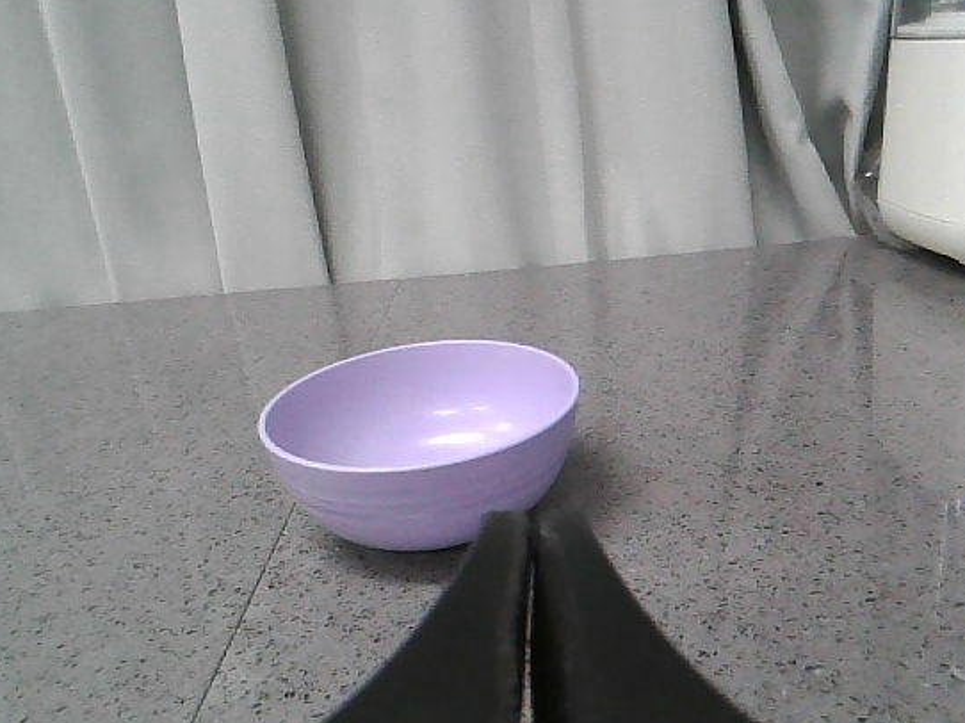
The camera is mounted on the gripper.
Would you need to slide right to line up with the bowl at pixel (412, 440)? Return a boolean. false
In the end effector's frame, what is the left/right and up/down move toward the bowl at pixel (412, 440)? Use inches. left 2.1 in, down 4.7 in
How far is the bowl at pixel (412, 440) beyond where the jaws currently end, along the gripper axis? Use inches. 10.9 in
